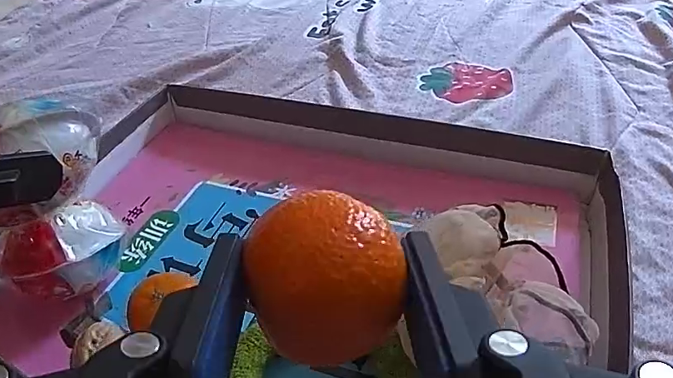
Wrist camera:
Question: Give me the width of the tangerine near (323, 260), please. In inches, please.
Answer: approx. 1.3 inches

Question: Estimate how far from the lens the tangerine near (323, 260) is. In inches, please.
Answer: approx. 3.8 inches

